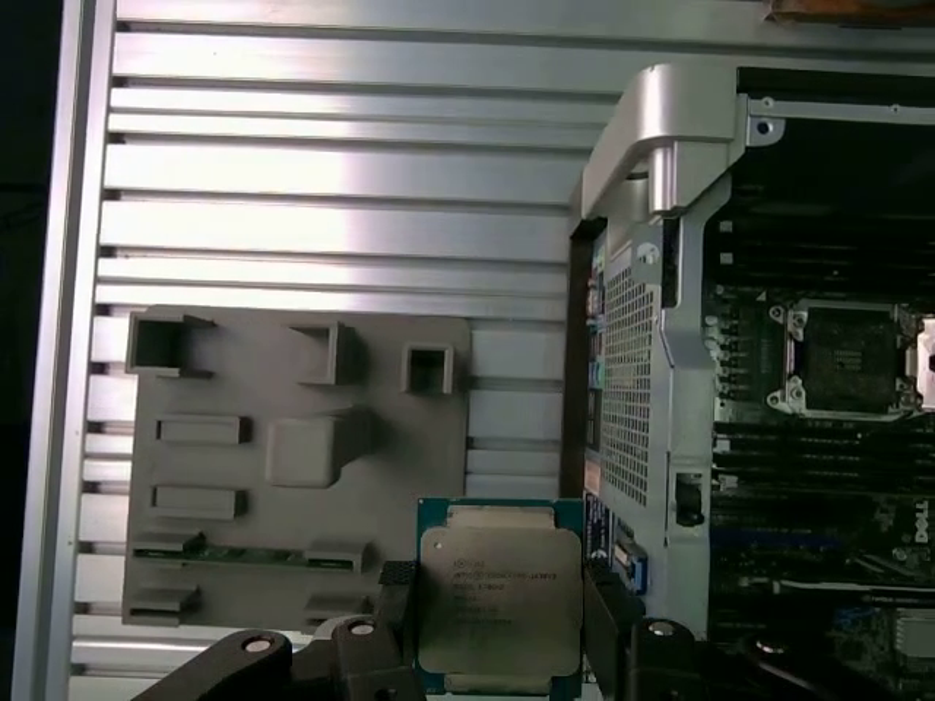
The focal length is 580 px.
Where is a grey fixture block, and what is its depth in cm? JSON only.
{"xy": [287, 460], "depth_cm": 24.0}
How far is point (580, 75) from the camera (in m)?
0.397
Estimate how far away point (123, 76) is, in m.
0.401
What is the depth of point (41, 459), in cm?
38.6
